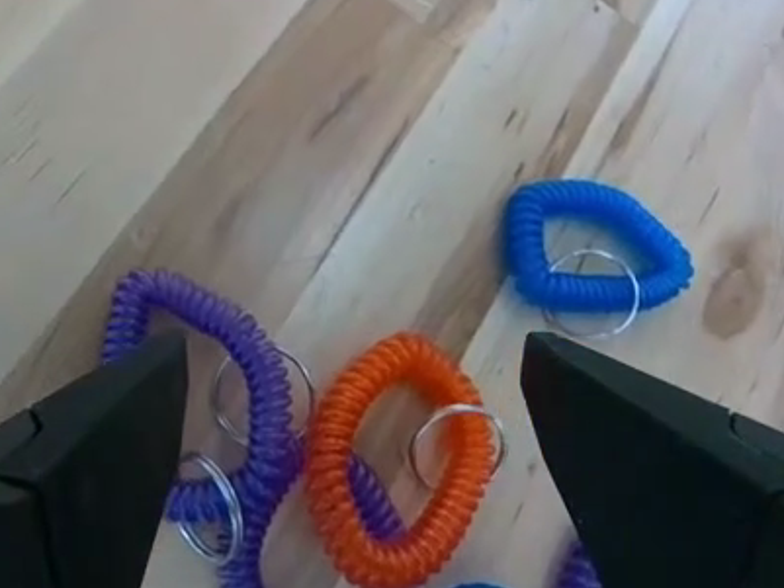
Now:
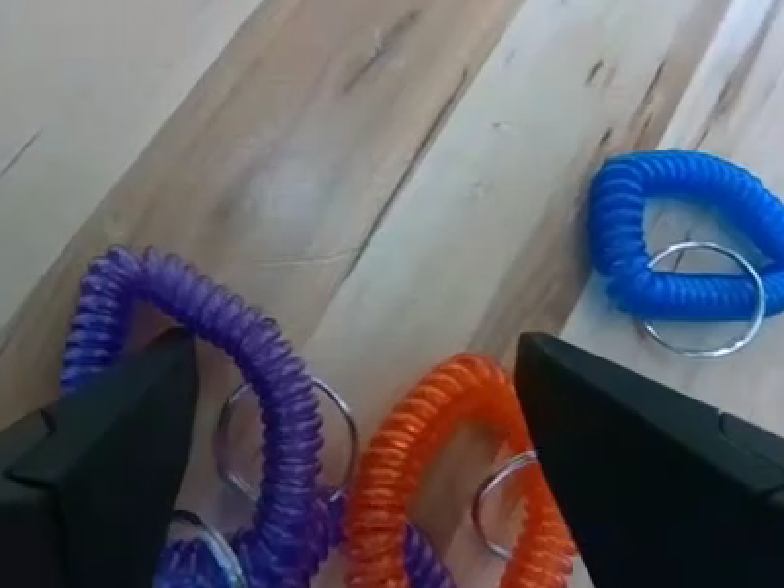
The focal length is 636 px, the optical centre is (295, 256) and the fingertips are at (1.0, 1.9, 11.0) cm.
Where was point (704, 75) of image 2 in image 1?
[601, 119]
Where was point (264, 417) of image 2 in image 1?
[248, 385]
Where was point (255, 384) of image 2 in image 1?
[239, 361]
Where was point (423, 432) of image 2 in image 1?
[368, 392]
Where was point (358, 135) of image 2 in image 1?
[322, 170]
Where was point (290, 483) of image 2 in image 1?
[268, 431]
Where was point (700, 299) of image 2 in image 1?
[589, 295]
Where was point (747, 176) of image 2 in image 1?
[629, 200]
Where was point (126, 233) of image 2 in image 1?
[147, 245]
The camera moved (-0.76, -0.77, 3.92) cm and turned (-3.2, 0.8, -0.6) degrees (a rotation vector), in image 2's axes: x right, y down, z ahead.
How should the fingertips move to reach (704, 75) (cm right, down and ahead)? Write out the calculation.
In image 1: (601, 119)
Lens distortion: small
Corrected for the turn = (601, 119) rotated by (3.2, -0.8, 0.6) degrees = (596, 86)
Shift in x = 596 − 704 = -108 px
Pixels from centre = 596 − 295 = 301 px
Depth = (focal length × move right − pixels from centre × move ahead) ÷ shift = (636 × (-0.76) − 301 × 3.92) ÷ (-108) = (-483.36 − 1179.92) ÷ (-108) = -1663.28 ÷ (-108) = 15.4 cm
Right of the camera ≈ 10.1 cm
Down from the camera ≈ -4.5 cm
Offset = (right, down, depth) − fingertips = (10.1, -4.5, 15.4) − (1.0, 1.9, 11.0) = (9.1, -6.4, 4.4) cm
Between the fingers? no
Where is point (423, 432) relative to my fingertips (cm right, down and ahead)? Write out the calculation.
In image 1: (368, 392)
Lens distortion: small
Corrected for the turn = (368, 392) rotated by (3.2, -0.8, 0.6) degrees = (357, 356)
Shift in y = 356 − 432 = -76 px
Pixels from centre = 356 − 256 = 100 px
Depth = (focal length × move down − pixels from centre × move ahead) ÷ shift = (636 × (-0.77) − 100 × 3.92) ÷ (-76) = (-489.72 − 392) ÷ (-76) = -881.72 ÷ (-76) = 11.6 cm
Right of the camera = (x − centre x) × depth ÷ focal length = (423 − 295) × 11.6 ÷ 636 = 2.3 cm
Down from the camera = (y − centre y) × depth ÷ focal length = (432 − 256) × 11.6 ÷ 636 = 3.2 cm
Offset = (right, down, depth) − fingertips = (2.3, 3.2, 11.6) − (1.0, 1.9, 11.0) = (1.3, 1.3, 0.6) cm
Between the fingers? maybe
